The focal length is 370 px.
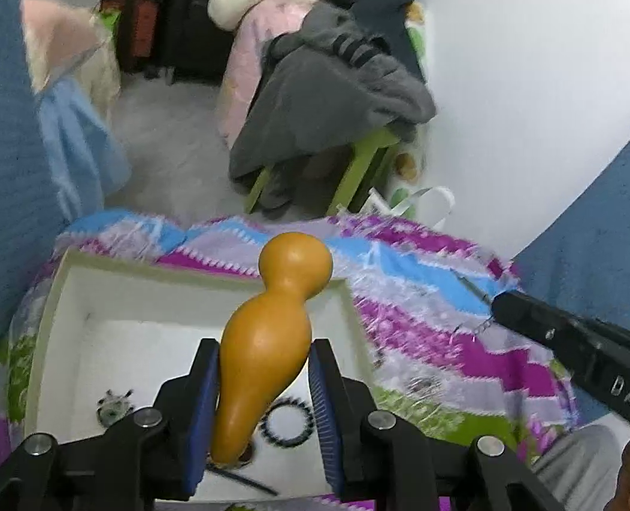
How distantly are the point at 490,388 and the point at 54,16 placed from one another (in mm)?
703

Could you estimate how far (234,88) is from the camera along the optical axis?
3.511 ft

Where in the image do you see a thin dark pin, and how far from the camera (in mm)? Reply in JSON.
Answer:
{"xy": [241, 480], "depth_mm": 274}

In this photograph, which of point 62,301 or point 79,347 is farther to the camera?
point 79,347

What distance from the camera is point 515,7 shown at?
2.037 ft

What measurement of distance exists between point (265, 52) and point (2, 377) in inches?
35.68

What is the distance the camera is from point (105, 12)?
929mm

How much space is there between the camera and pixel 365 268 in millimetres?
482

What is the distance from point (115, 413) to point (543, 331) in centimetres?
31.5

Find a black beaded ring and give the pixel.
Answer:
[286, 420]

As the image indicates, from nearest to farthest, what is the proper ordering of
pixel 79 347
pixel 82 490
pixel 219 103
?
pixel 82 490 → pixel 79 347 → pixel 219 103

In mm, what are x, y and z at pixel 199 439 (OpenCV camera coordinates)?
(-26, 44, 76)

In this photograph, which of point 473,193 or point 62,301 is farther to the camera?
point 473,193

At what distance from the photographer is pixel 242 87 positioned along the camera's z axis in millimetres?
1044

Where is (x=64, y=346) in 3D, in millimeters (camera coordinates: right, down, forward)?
(-198, 75, 240)

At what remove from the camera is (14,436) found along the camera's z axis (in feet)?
0.499

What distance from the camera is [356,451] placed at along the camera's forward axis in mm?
72

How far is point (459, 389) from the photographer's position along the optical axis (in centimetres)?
43.6

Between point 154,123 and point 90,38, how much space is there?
893 millimetres

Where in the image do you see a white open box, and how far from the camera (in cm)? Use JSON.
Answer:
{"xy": [58, 316], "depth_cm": 22.6}

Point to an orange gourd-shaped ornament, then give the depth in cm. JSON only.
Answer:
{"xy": [268, 340], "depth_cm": 10.7}
